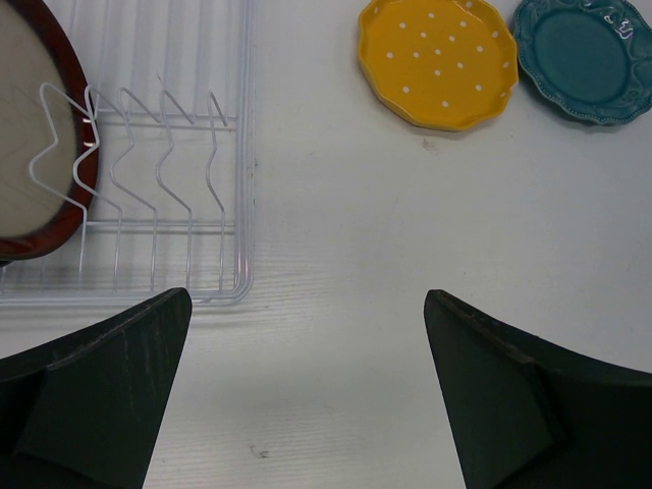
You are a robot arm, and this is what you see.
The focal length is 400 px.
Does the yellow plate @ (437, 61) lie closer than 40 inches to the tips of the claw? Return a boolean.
true
